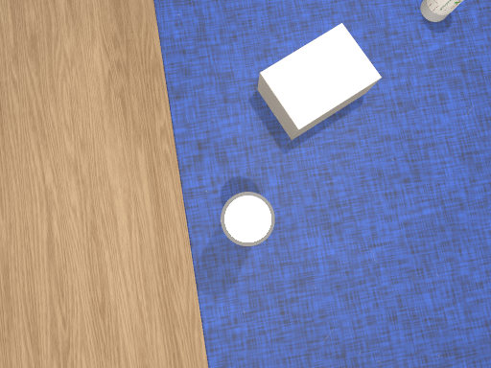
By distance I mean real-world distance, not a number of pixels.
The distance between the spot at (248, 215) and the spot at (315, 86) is 0.210 m.
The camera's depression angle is 84 degrees.
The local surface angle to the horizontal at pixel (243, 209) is 0 degrees.
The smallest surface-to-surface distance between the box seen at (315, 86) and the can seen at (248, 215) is 0.107 m.
